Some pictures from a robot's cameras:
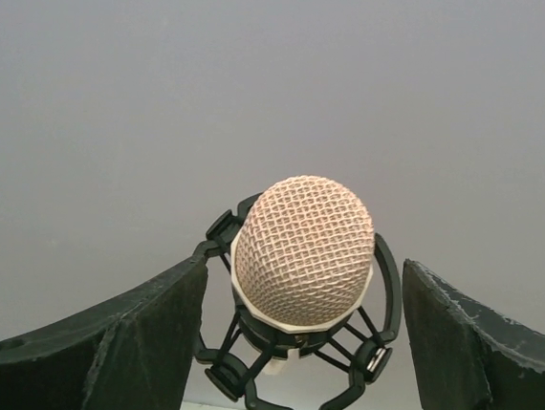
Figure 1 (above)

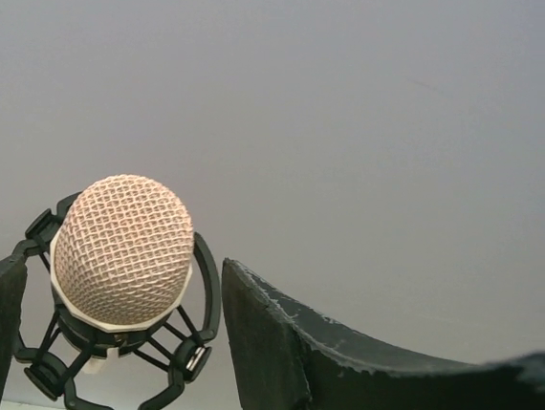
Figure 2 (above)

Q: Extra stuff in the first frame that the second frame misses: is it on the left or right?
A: left
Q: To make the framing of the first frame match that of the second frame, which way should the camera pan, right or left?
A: right
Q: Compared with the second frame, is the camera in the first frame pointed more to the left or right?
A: left
